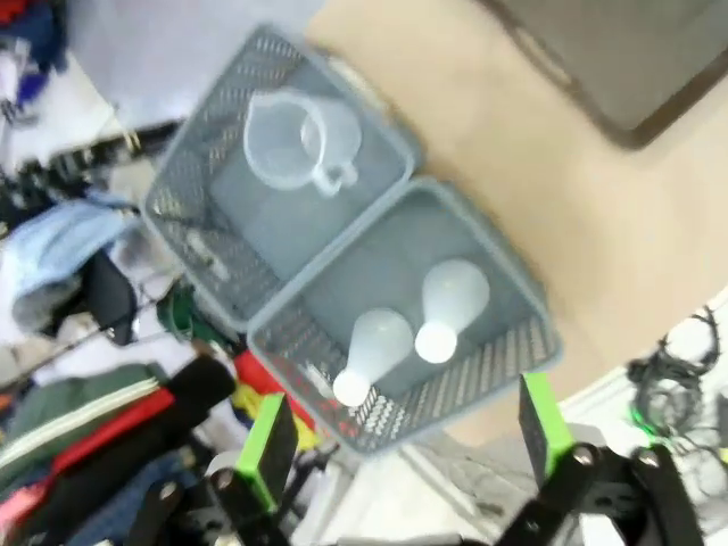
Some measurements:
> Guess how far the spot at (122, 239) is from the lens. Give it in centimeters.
Approx. 201.2 cm.
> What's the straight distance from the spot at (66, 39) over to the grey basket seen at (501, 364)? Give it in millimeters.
Approx. 2838 mm.
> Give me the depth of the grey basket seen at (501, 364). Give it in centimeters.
Approx. 44.1 cm.
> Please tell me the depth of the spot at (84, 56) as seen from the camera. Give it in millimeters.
Approx. 1709 mm.
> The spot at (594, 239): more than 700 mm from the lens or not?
No.
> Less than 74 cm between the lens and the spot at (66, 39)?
No.
